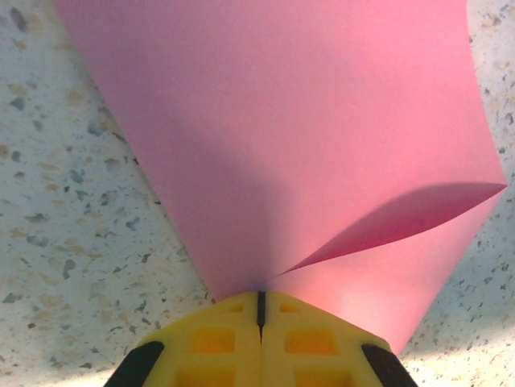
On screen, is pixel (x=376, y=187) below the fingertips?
no
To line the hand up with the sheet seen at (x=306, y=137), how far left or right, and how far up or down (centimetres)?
1.1 cm right, 4.9 cm up
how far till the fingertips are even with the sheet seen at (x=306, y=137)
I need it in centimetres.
1.2 cm
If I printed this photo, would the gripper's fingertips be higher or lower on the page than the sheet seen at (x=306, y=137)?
lower
